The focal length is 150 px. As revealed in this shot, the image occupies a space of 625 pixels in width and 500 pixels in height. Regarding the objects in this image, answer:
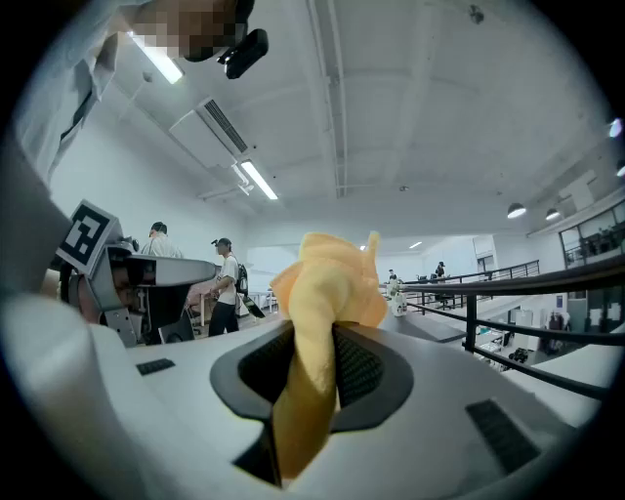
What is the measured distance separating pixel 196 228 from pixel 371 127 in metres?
3.854

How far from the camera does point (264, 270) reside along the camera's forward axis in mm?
5016

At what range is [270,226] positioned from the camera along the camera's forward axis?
4.118 meters

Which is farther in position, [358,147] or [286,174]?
[286,174]

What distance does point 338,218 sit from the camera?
3767 millimetres

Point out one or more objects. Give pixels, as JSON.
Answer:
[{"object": "yellow cloth", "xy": [327, 284]}]

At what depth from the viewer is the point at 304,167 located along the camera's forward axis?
9.350 ft

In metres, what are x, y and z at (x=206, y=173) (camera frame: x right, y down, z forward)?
(-2.265, -1.557, 2.511)

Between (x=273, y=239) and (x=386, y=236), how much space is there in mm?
2980

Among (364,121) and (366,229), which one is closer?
(364,121)

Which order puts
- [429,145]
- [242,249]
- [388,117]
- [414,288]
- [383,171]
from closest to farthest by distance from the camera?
[414,288], [388,117], [429,145], [383,171], [242,249]

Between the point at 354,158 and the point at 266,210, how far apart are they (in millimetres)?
2808

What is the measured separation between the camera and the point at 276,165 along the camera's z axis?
2.722 m

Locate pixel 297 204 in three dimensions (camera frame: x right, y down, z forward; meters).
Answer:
(-0.465, -1.198, 4.049)

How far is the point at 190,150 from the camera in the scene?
4.991ft

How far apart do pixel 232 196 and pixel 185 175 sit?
1.215m

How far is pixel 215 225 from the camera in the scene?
3.110 meters

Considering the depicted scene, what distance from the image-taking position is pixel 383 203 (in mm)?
3570
